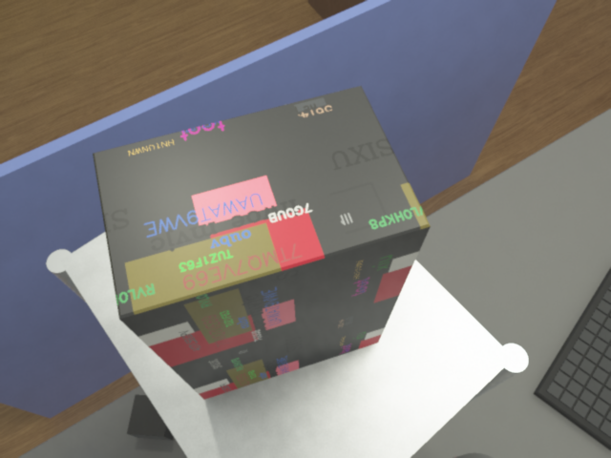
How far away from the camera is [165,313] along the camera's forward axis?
0.553ft

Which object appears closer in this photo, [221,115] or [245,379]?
[245,379]

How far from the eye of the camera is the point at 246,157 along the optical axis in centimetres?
18.8

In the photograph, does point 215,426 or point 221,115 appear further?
point 221,115

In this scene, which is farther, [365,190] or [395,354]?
[395,354]

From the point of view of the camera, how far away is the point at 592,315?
746 mm

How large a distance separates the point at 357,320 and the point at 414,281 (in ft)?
0.29

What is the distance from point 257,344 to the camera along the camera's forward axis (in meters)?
0.23

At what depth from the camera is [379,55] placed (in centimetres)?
94.4

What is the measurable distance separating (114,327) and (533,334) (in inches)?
24.84

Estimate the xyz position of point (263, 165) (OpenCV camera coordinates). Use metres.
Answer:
(-0.015, -0.023, 0.186)

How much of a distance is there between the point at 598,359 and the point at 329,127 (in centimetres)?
69.0

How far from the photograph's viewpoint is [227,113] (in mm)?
837

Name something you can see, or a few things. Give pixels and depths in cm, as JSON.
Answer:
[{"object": "block", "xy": [147, 421], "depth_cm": 65.3}]

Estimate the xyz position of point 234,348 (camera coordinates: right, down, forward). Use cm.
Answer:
(-3.1, 5.2, 22.6)

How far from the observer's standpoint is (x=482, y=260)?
0.81m

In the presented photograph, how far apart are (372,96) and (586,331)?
1.889 ft

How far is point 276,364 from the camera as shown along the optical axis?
275 millimetres
